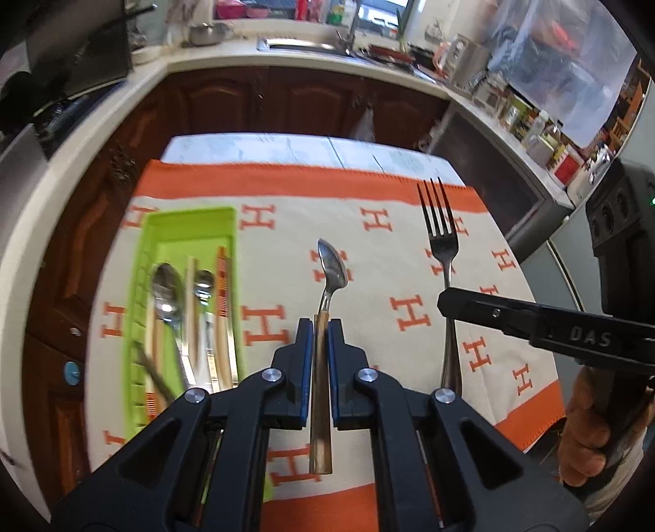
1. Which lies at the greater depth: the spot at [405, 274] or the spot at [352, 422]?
The spot at [405, 274]
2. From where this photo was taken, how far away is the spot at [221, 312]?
244 mm
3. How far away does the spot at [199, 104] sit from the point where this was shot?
681 mm
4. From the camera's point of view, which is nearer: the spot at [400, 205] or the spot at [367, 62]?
The spot at [400, 205]
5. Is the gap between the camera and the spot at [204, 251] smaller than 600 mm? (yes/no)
Yes
